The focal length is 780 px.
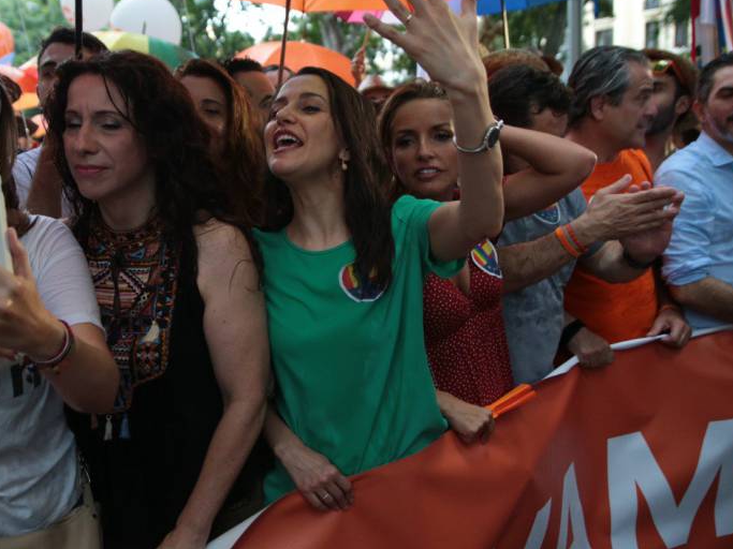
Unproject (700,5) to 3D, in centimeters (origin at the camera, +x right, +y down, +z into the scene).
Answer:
(225, -181, 522)

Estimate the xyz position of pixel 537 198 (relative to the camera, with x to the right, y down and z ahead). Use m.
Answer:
(0.54, -0.24, 2.47)

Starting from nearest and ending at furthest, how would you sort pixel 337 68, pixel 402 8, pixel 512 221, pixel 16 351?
pixel 16 351 → pixel 402 8 → pixel 512 221 → pixel 337 68

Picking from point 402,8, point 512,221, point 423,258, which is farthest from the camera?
point 512,221

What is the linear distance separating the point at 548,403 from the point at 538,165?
775 mm

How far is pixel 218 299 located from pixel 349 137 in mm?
636

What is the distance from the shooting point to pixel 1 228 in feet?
4.39

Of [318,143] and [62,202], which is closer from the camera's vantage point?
[318,143]

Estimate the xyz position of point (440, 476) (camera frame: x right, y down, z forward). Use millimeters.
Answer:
(210, 574, 2204)

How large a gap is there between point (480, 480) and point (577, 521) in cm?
53

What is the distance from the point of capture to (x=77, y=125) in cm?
212

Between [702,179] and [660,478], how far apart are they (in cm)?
117

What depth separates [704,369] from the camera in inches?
115

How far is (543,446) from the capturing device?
96.2 inches

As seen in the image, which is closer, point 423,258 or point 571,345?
point 423,258

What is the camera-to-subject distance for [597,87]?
327 cm

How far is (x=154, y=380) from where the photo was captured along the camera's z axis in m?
1.98

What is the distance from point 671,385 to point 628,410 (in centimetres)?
22

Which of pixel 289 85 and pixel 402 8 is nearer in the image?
pixel 402 8

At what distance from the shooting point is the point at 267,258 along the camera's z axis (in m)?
2.20

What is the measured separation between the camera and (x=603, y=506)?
2671mm

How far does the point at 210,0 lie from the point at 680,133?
21268 mm

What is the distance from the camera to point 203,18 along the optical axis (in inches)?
973
